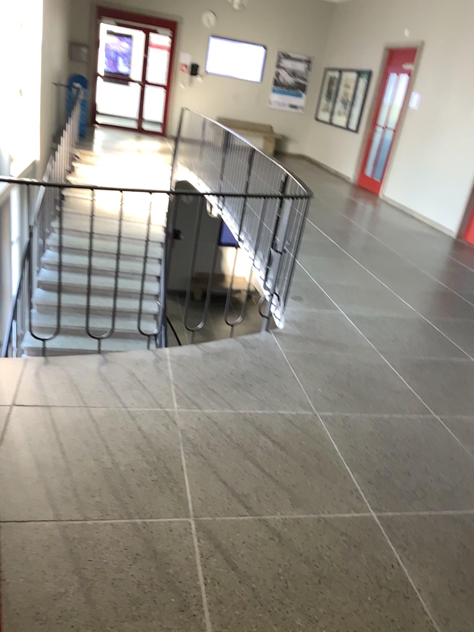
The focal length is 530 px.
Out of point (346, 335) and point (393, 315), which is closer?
point (346, 335)

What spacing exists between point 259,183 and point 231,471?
3130 millimetres

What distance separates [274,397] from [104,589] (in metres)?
1.38

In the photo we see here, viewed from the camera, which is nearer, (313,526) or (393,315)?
(313,526)

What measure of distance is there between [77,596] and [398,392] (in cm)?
207

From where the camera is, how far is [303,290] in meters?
4.40

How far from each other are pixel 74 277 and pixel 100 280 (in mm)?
125

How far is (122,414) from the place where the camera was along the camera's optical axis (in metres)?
2.43

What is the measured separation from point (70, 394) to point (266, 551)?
1.18m

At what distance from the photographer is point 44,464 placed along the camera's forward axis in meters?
2.07

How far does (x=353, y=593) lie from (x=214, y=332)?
183 centimetres

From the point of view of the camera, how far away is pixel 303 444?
2.46 meters

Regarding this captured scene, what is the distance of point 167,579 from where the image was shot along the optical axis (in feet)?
5.55

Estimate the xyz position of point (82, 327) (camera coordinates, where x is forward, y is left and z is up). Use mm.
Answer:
(2820, 819, -61)

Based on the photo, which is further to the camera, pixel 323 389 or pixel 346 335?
pixel 346 335

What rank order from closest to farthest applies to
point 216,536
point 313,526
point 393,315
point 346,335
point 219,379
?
1. point 216,536
2. point 313,526
3. point 219,379
4. point 346,335
5. point 393,315

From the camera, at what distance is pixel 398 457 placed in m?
2.49

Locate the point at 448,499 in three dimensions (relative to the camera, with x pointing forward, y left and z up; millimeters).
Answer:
(2284, -907, -786)

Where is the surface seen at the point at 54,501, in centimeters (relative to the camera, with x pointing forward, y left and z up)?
(190, 65, -66)

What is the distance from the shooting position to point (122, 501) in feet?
6.42

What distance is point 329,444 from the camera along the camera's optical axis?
2.49 meters

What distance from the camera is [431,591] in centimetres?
181

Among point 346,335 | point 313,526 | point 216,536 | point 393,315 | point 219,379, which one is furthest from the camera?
point 393,315
